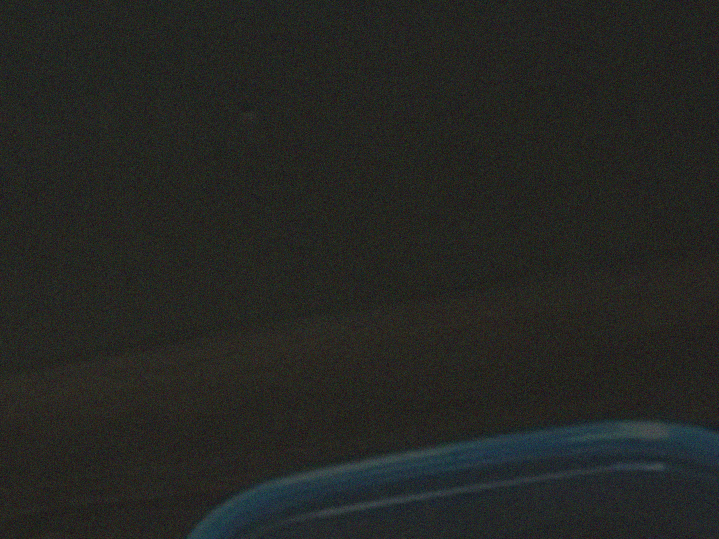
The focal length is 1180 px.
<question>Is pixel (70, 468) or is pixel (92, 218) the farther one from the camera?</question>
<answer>pixel (92, 218)</answer>
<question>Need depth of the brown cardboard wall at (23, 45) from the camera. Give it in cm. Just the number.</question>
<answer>56.4</answer>
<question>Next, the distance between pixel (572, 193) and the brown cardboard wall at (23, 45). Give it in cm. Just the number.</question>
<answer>28.0</answer>
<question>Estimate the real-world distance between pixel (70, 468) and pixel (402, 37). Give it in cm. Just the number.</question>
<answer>25.7</answer>
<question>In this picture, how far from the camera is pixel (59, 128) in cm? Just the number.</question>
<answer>58.0</answer>
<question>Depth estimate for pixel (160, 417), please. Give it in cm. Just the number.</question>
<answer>54.2</answer>
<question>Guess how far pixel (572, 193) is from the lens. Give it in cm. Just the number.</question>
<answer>62.5</answer>
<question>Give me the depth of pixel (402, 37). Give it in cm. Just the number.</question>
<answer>58.8</answer>
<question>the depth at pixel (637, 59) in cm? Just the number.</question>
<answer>60.7</answer>
